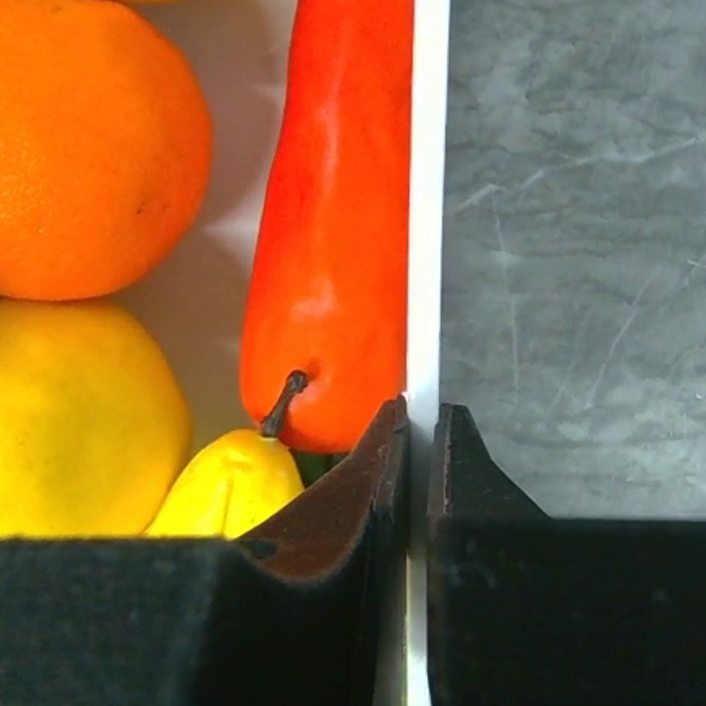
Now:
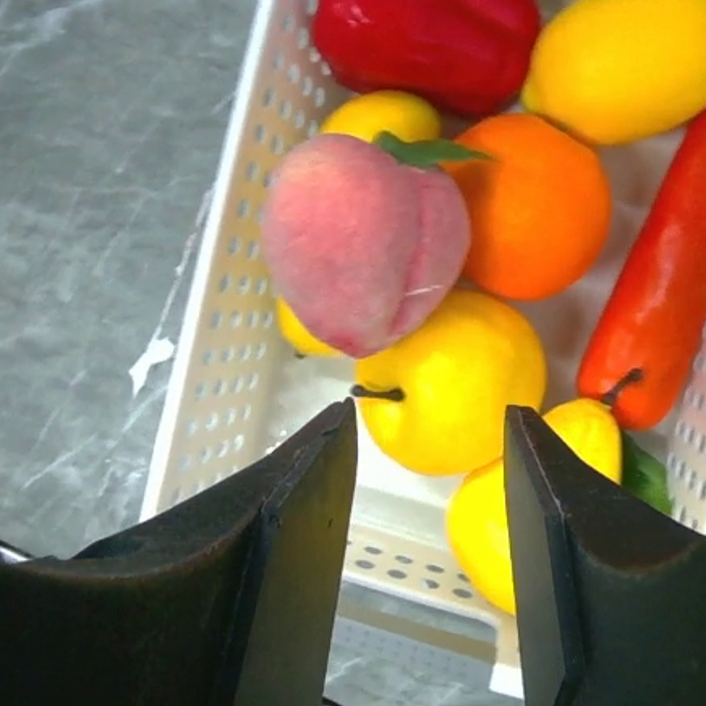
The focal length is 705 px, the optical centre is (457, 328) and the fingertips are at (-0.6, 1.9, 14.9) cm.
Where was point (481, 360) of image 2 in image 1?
out of view
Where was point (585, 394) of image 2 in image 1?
[245, 414]
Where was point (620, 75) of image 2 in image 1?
out of view
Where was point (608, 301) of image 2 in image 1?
[252, 259]
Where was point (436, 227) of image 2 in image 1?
out of view
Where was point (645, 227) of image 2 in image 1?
[284, 120]
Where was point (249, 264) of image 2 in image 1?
out of view
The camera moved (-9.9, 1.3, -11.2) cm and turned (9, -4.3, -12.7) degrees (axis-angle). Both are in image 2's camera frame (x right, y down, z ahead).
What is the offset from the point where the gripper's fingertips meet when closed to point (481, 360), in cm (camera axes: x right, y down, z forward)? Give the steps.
Match in image 1: out of view, so can't triangulate
Estimated depth ≈ 25.9 cm
Right of the camera = (x - centre x) * depth / focal length = (481 - 457) * 25.9 / 705 = 0.9 cm
Down from the camera = (y - centre y) * depth / focal length = (360 - 328) * 25.9 / 705 = 1.2 cm
From the fingertips = (right, down, depth) - fingertips = (0.9, 1.2, 25.9) - (-0.6, 1.9, 14.9) = (1.5, -0.7, 11.0) cm
Would the fingertips close on that exact spot? no
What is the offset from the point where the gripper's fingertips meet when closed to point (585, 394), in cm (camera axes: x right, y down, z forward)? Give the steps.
Match in image 1: (245, 414)
Lens distortion: small
With the camera's turn undone = (245, 414) rotated by (-9, 4.3, 12.7) degrees = (270, 482)
Disparity in x = 270 - 585 = -315 px
Pixels from centre = 270 - 457 = -187 px
Depth = (focal length * move right - pixels from centre * move ahead) / disparity = (705 * (-9.9) - (-187) * (-11.2)) / (-315) = (-6979.5 - 2094.4) / (-315) = -9073.9 / (-315) = 28.8 cm
Right of the camera = (x - centre x) * depth / focal length = (585 - 457) * 28.8 / 705 = 5.2 cm
Down from the camera = (y - centre y) * depth / focal length = (394 - 328) * 28.8 / 705 = 2.7 cm
From the fingertips = (right, down, depth) - fingertips = (5.2, 2.7, 28.8) - (-0.6, 1.9, 14.9) = (5.8, 0.8, 13.9) cm
Would the fingertips close on that exact spot? no
